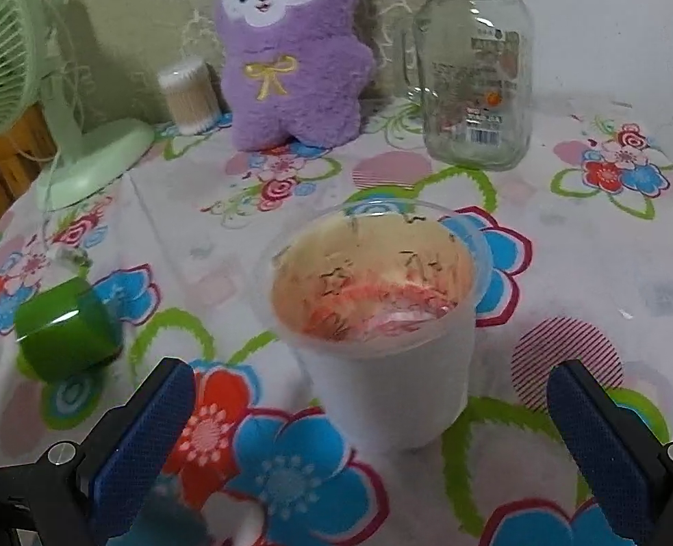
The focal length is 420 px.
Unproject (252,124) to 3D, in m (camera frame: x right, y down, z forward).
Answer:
(-0.072, -0.123, 0.333)

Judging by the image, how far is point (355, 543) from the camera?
133 mm

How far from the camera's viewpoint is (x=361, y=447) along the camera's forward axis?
6.33 inches

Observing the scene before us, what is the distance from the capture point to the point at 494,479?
0.138m

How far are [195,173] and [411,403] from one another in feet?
0.993

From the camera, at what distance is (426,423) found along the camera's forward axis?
14.4 cm

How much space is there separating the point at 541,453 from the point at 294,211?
213mm

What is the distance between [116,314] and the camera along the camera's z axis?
24.6 cm

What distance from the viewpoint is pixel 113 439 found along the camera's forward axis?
0.076m

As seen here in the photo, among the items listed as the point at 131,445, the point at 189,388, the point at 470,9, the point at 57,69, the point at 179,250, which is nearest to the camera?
the point at 131,445

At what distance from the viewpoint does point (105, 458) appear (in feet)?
0.229

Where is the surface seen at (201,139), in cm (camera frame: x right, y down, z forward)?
(-14.4, -13.7, 41.2)

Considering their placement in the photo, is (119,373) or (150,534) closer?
(150,534)

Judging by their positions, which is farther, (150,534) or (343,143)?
(343,143)

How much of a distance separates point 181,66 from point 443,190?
31.7cm

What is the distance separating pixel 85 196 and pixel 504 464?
43.2 cm

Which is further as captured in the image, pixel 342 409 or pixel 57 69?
pixel 57 69

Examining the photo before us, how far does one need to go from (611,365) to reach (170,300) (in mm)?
242

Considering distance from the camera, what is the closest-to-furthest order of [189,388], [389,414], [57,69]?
[189,388]
[389,414]
[57,69]

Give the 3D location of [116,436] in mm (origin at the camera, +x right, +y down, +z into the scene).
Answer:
(-47, 36, 77)

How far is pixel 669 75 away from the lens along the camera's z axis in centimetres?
29.0

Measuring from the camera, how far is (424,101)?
269 mm

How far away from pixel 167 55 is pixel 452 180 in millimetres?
363
